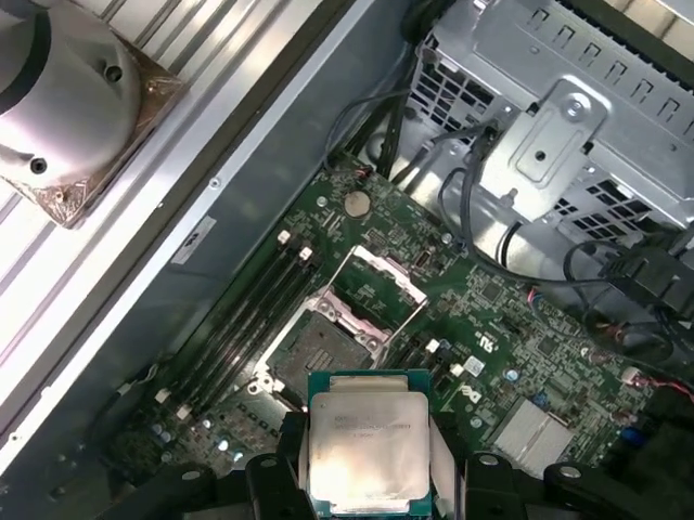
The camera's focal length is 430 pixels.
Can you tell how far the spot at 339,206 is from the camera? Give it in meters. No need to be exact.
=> 0.34 m
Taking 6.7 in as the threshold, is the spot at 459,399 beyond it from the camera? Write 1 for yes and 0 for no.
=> 1
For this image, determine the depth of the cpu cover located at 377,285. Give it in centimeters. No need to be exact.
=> 33 cm
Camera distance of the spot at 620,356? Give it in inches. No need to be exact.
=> 13 in
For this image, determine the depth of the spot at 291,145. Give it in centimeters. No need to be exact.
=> 26 cm
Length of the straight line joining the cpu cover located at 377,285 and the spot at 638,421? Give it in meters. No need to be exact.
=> 0.22 m
